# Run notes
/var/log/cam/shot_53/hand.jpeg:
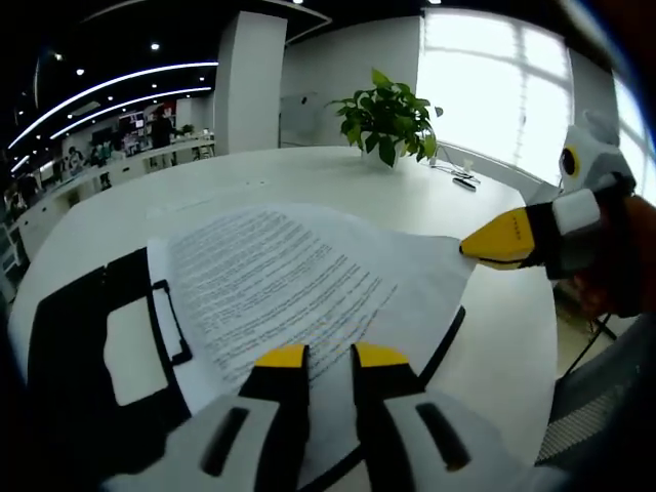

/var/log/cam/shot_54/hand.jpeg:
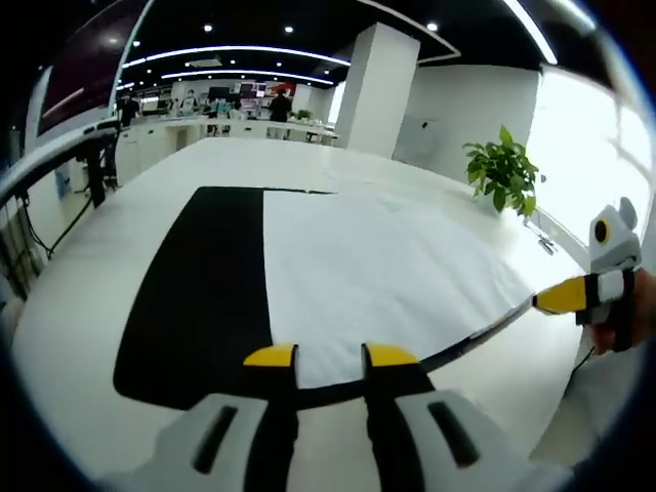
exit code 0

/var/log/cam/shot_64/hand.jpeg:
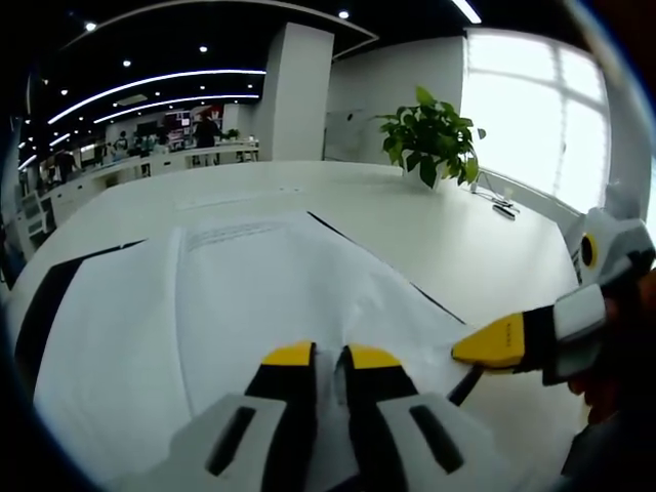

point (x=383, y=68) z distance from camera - 2277 millimeters
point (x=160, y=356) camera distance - 88 millimeters
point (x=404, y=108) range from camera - 557 millimeters
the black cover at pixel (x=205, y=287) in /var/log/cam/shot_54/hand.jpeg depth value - 144 millimeters
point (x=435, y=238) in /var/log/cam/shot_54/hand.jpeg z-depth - 286 millimeters
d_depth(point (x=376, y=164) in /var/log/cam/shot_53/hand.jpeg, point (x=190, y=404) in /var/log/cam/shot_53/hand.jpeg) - 630 millimeters
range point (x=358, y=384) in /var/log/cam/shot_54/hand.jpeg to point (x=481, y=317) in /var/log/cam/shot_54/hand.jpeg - 141 millimeters
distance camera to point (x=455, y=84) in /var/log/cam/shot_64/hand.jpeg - 1584 millimeters
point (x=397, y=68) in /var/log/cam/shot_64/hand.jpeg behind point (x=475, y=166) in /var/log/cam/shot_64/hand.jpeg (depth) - 1518 millimeters
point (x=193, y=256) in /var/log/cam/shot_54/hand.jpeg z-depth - 168 millimeters
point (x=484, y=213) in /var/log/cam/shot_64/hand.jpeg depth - 534 millimeters
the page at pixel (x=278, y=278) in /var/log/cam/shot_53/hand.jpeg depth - 180 millimeters
